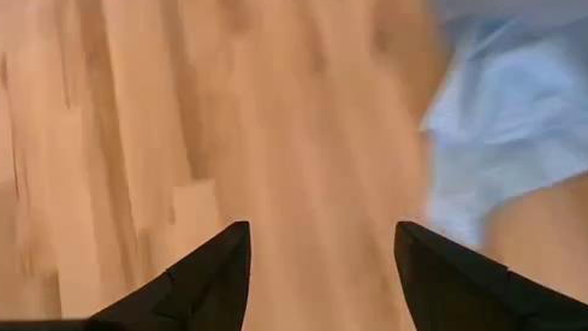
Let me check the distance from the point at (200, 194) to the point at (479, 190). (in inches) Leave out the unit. 9.5
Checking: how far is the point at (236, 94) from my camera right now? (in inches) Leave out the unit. 14.8
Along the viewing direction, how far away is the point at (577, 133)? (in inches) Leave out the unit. 11.0
